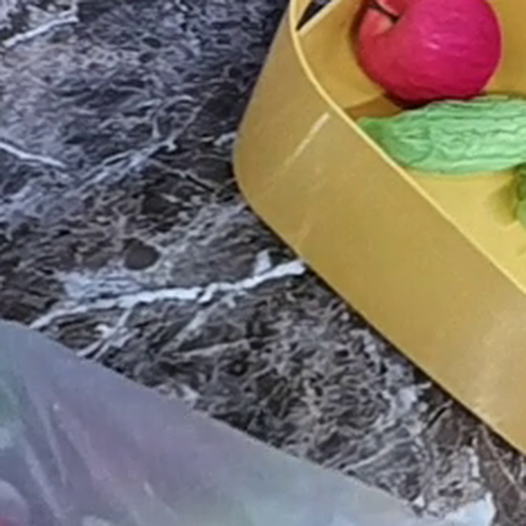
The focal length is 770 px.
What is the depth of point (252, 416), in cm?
34.2
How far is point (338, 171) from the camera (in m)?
0.289
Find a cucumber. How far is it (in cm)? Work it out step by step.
Pixel: (488, 133)
Edge pixels: (460, 102), (460, 171)
Span in pixels = 171 - 102 = 69 px
Actual span ~ 3.7 cm
Depth = focal length * actual span / span in pixels = 770 * 3.7 / 69 = 41.3 cm
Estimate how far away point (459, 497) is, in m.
0.363
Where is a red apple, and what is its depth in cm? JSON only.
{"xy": [430, 37], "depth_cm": 37.6}
